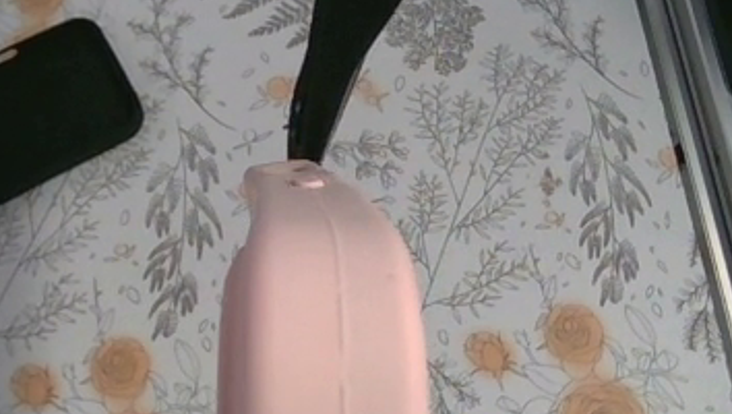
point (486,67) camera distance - 18.2 in
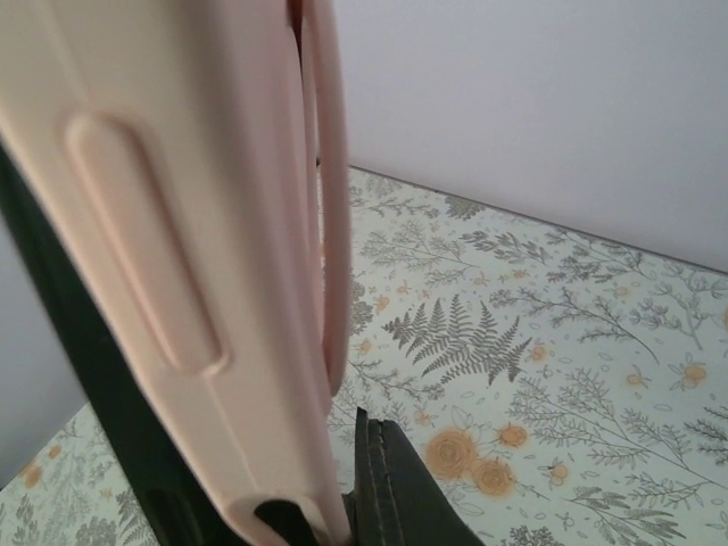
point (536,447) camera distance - 16.0 in
